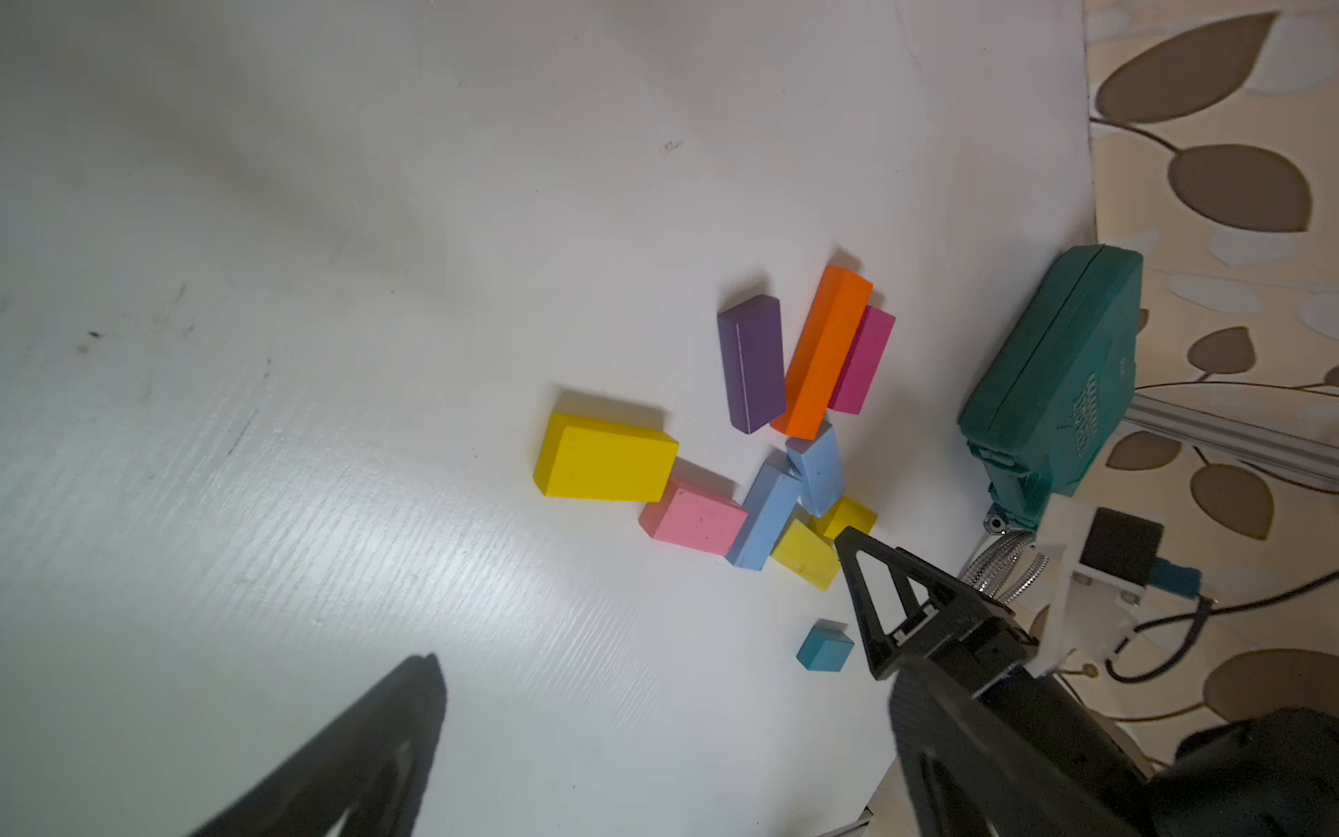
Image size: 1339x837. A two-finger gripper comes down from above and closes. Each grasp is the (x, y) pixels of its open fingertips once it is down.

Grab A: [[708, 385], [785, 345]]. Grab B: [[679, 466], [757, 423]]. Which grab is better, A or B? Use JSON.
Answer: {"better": "A", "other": "finger_hits_object"}

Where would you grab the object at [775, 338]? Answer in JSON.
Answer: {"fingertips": [[743, 438], [755, 280]]}

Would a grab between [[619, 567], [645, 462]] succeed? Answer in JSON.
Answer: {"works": false, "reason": "finger_hits_object"}

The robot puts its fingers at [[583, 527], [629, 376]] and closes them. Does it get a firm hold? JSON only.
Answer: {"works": true}

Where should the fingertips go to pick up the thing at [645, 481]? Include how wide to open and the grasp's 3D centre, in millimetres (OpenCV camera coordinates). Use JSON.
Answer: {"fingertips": [[588, 510], [623, 396]], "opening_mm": 52, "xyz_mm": [-28, 16, 210]}

